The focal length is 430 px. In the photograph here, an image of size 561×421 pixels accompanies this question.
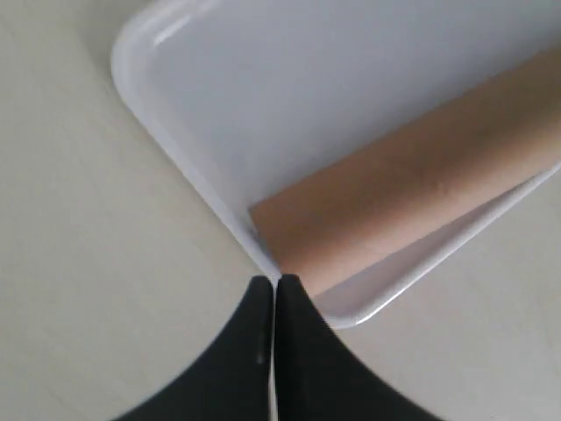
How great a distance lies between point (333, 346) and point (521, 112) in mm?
161

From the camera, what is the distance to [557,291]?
9.80 inches

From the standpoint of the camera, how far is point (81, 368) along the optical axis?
0.213 metres

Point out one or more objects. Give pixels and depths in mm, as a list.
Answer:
- white tray (263, 104): 221 mm
- empty cardboard tube (411, 193): 185 mm

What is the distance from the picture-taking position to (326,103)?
0.741 feet

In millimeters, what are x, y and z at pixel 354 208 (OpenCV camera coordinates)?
(32, 7, 184)

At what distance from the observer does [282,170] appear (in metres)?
0.224

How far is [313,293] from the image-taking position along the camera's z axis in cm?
18.8

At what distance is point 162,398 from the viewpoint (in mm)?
63

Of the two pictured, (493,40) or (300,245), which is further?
(493,40)

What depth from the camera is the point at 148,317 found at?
0.712ft

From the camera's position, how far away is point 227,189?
8.65 inches

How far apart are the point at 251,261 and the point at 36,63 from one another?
141 mm

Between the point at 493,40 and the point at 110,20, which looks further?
the point at 493,40

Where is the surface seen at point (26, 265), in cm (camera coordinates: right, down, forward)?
(-12.1, 3.5, 20.8)

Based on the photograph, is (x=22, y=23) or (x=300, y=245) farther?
(x=22, y=23)

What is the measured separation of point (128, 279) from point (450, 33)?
211 mm

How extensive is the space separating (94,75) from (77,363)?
0.140 meters
